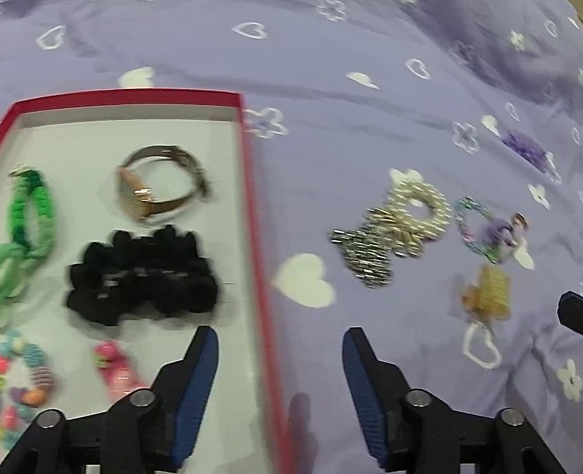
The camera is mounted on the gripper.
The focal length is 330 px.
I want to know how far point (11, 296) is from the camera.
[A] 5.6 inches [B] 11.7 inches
A
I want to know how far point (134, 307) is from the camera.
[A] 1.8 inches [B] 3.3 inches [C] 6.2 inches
C
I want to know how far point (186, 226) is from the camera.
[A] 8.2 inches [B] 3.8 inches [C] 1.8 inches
A
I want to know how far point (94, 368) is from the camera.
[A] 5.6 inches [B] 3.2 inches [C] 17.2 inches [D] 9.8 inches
A
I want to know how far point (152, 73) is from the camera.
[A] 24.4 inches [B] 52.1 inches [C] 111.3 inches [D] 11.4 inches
D
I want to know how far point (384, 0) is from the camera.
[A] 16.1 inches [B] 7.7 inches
A
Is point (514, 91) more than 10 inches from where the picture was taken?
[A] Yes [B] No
A
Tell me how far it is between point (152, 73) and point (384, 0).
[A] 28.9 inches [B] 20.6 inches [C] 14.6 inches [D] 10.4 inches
C
